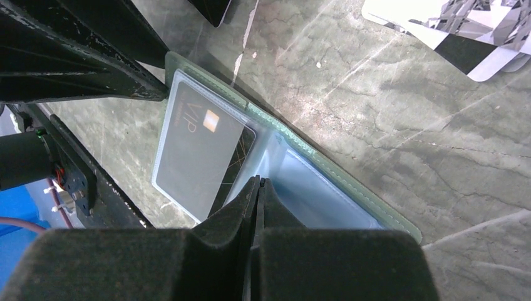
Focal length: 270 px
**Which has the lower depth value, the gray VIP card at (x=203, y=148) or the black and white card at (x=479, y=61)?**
the black and white card

